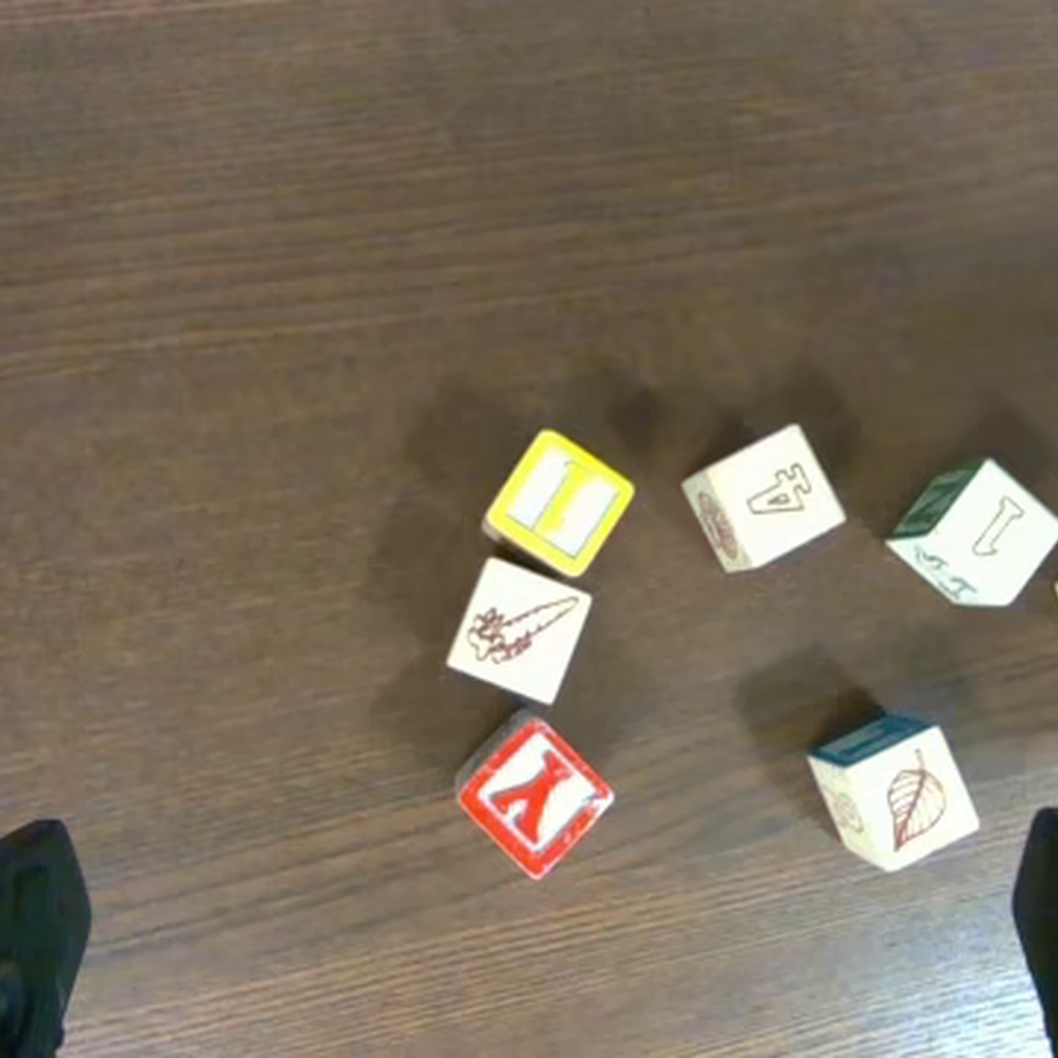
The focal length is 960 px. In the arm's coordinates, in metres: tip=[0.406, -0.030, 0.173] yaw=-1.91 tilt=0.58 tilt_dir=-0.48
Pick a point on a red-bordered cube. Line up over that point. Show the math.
Red-bordered cube: at (533, 792)
Spot straight below the gripper: (500, 733)
Error right in the image ≈ 0.009 m
Error up in the image ≈ -0.014 m
Image right, in the arm's axes = (cos(yaw), sin(yaw)) = (cos(-1.91), sin(-1.91)) = (-0.333, -0.943)
Image up, in the arm's axes = (-sin(yaw), cos(yaw)) = (0.943, -0.333)
Move = error right · image right + error up · image up = 0.009 · (-0.333, -0.943) + (-0.014) · (0.943, -0.333) = (-0.016, -0.004) m
Target = tip + move = (0.406, -0.030) + (-0.016, -0.004) = (0.390, -0.034) m
Distance to move = √((-0.016)² + (-0.004)²) = 0.016 m
Already lined up (within 0.02 m)? 0.016 < 0.02, so yes
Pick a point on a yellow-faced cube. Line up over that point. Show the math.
Yellow-faced cube: at (565, 498)
Spot straight below the gripper: (500, 733)
Error right in the image ≈ 0.016 m
Error up in the image ≈ 0.062 m
Image right, in the arm's axes = (cos(yaw), sin(yaw)) = (cos(-1.91), sin(-1.91)) = (-0.333, -0.943)
Image up, in the arm's axes = (-sin(yaw), cos(yaw)) = (0.943, -0.333)
Move = error right · image right + error up · image up = 0.016 · (-0.333, -0.943) + 0.062 · (0.943, -0.333) = (0.053, -0.036) m
Target = tip + move = (0.406, -0.030) + (0.053, -0.036) = (0.459, -0.066) m
Distance to move = √(0.053² + (-0.036)²) = 0.064 m
Already lined up (within 0.02 m)? 0.064 ≥ 0.02, so no
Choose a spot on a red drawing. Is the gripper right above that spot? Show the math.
Red drawing: at (501, 633)
Spot straight below the gripper: (500, 733)
Error right in the image ≈ 0.000 m
Error up in the image ≈ 0.027 m
Image right, in the arm's axes = (cos(yaw), sin(yaw)) = (cos(-1.91), sin(-1.91)) = (-0.333, -0.943)
Image up, in the arm's axes = (-sin(yaw), cos(yaw)) = (0.943, -0.333)
Move = error right · image right + error up · image up = 0.000 · (-0.333, -0.943) + 0.027 · (0.943, -0.333) = (0.025, -0.009) m
Target = tip + move = (0.406, -0.030) + (0.025, -0.009) = (0.431, -0.039) m
Distance to move = √(0.025² + (-0.009)²) = 0.027 m
Lined up (within 0.02 m)? 0.027 ≥ 0.02, so no
